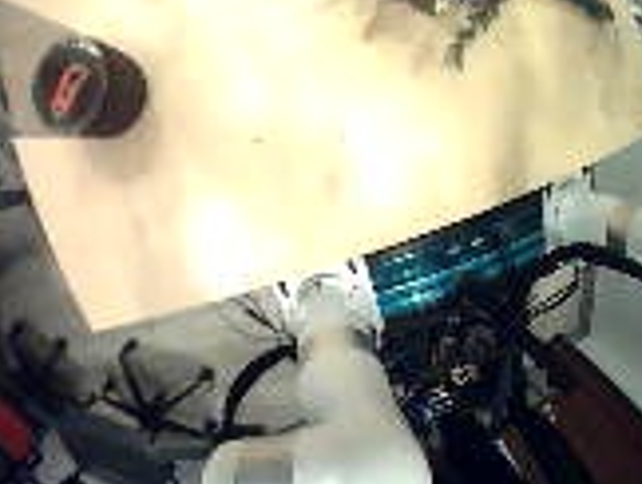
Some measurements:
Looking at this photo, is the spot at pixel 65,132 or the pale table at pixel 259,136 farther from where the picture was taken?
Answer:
The pale table at pixel 259,136 is deeper.
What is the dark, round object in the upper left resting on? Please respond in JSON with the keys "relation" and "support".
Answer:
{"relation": "on", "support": "table"}
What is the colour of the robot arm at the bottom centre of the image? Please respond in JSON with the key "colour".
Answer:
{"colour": "white"}
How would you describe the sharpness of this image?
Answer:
The image is blurry and lacks fine detail.
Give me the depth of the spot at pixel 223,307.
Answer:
Roughly 1212 millimeters.
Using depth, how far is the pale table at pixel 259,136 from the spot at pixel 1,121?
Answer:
roughly 270 millimeters
